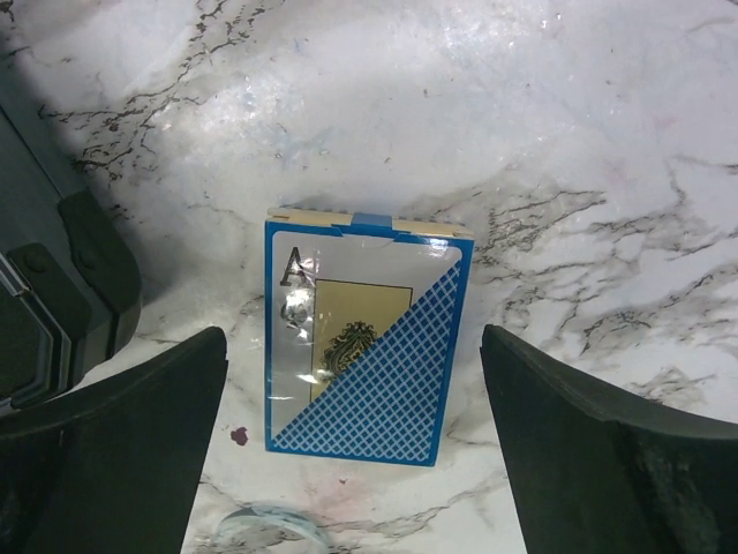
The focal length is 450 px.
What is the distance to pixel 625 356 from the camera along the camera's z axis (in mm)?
174

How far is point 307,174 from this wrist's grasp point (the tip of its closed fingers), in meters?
0.06

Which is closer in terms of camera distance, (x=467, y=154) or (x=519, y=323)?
(x=467, y=154)

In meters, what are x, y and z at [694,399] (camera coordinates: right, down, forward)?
(0.130, 0.048, 0.180)

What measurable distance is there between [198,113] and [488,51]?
3.76 inches

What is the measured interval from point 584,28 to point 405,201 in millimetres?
76

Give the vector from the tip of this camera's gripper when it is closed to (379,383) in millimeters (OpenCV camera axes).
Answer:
(8, 15, 3)

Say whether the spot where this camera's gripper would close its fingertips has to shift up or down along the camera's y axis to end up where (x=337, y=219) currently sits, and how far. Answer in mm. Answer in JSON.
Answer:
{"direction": "up", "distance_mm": 38}

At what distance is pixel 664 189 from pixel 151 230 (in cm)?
18.0

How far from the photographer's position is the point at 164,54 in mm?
143

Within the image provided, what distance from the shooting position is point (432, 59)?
0.14 m

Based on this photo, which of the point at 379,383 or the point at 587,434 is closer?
the point at 587,434

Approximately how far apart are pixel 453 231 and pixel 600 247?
57 mm

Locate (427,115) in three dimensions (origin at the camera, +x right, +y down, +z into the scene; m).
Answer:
(0.018, -0.053, 0.147)

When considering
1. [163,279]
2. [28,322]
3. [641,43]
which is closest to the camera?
[28,322]

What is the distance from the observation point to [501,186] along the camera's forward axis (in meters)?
0.15

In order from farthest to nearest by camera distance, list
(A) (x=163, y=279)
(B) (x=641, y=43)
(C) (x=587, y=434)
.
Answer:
1. (A) (x=163, y=279)
2. (B) (x=641, y=43)
3. (C) (x=587, y=434)

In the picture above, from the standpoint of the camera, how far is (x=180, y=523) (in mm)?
112

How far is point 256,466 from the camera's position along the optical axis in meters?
0.20

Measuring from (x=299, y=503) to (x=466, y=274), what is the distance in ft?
0.46

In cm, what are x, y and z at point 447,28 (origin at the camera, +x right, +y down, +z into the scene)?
(2.3, -7.7, 13.8)

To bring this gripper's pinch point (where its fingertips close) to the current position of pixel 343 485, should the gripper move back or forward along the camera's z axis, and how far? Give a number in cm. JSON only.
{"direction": "forward", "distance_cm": 5.3}

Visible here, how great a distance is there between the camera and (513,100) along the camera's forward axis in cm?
14.4

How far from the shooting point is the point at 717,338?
17.0cm

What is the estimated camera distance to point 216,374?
5.45 inches

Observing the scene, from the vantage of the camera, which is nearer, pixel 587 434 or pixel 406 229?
pixel 587 434
